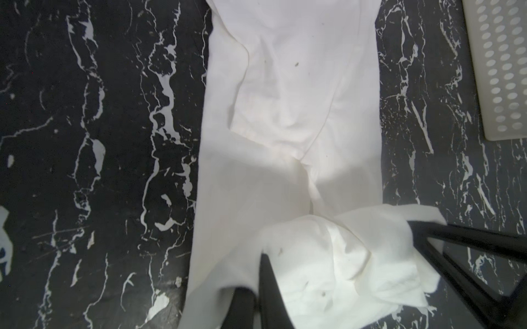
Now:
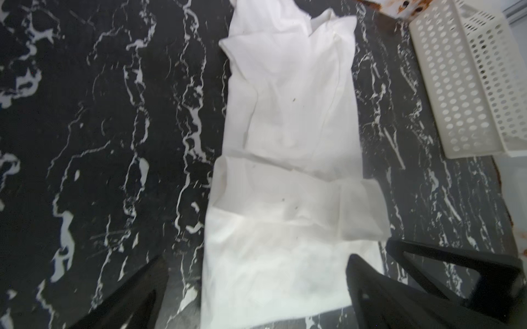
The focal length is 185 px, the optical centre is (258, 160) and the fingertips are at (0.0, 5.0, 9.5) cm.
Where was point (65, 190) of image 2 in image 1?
out of view
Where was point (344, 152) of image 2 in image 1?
[359, 133]
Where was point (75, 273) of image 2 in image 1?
[16, 279]
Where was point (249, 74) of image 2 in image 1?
[237, 29]
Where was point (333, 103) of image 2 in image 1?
[348, 69]
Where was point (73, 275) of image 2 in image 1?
[15, 281]
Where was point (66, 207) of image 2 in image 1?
out of view
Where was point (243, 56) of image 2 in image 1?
[228, 1]
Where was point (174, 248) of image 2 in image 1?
[140, 249]
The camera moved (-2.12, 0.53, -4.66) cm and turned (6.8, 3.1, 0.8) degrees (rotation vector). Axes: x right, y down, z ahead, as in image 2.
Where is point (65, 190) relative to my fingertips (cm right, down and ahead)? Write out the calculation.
Same point in image 1: out of view, so can't triangulate
Depth ≈ 16.6 cm
Right of the camera ≈ -17.4 cm
Down from the camera ≈ 2.5 cm
Offset = (right, down, depth) − fingertips = (-17.4, 2.5, 16.6) − (0.0, 5.0, 9.5) = (-17.4, -2.5, 7.1) cm
Is that point where the fingertips would close? no
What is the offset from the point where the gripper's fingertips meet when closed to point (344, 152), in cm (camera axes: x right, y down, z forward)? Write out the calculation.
Same point in image 1: (359, 133)
Lens distortion: small
Corrected for the turn = (359, 133) rotated by (-6.8, -3.1, -0.8) degrees = (345, 154)
Shift in y = 154 − 152 = 2 px, too small to triangulate
Depth ≈ 28.8 cm
Right of the camera ≈ 13.6 cm
Down from the camera ≈ -1.2 cm
Offset = (right, down, depth) − fingertips = (13.6, -1.2, 28.8) − (0.0, 5.0, 9.5) = (13.6, -6.2, 19.3) cm
Is that point where the fingertips would close? no
